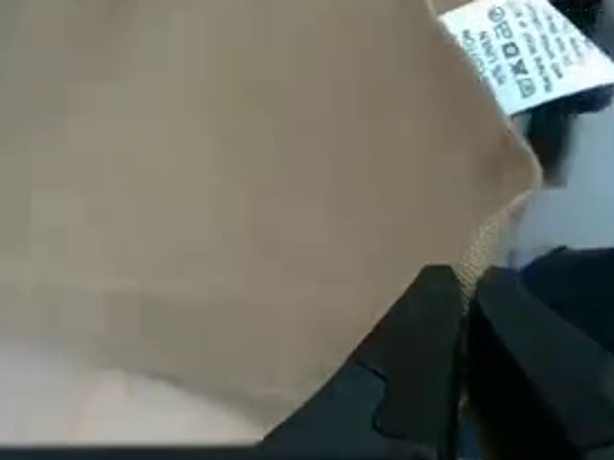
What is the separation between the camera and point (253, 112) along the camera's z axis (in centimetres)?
23.7

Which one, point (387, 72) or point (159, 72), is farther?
point (387, 72)

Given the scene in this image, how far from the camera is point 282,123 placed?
0.800 feet

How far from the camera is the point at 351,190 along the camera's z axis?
0.262 metres

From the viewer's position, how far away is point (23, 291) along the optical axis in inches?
7.64

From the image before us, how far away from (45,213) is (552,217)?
173.6 centimetres

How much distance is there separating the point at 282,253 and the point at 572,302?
29.18 inches

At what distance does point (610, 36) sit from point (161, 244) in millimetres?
204

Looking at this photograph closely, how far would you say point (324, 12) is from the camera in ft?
0.839

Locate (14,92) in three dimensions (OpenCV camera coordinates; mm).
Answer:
(-73, -35, 190)

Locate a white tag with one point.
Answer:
[534, 52]

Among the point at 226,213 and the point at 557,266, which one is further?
the point at 557,266

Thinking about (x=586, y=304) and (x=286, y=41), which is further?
(x=586, y=304)

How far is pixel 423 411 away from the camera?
6.4 centimetres

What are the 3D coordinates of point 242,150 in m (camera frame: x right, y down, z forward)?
(-0.020, -0.026, 0.235)

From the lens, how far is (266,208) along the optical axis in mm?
241

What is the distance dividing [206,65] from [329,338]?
0.102 m

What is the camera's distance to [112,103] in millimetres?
207
